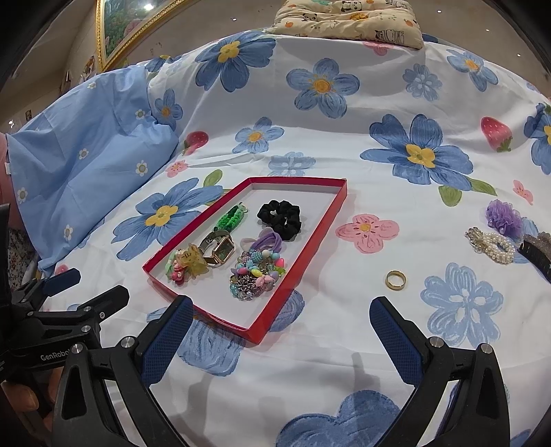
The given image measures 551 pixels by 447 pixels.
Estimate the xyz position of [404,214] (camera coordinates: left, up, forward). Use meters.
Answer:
(-0.181, 0.031, 0.269)

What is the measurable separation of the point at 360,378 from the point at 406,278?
0.404 ft

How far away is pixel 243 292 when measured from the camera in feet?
0.719

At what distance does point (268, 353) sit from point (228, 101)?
62.4 centimetres

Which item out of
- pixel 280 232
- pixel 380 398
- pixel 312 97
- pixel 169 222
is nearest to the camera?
pixel 380 398

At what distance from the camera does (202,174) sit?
518 millimetres

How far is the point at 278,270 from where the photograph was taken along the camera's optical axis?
235 millimetres

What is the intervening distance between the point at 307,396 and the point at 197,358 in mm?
104

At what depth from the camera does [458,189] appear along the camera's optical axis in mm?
288

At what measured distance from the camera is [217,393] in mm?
125

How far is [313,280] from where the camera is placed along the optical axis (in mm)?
220

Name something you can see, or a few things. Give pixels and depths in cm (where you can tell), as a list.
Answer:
- red tray (331,220): 28.6 cm
- bedsheet (344,344): 15.5 cm
- gold ring (395,279)

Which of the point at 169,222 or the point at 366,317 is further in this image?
the point at 169,222

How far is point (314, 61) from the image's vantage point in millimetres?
395

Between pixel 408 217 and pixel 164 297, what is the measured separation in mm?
349

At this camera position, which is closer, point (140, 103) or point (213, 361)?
point (213, 361)

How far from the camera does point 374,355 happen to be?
0.443 feet

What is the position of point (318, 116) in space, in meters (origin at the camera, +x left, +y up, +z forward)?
(-0.095, 0.300, 0.468)
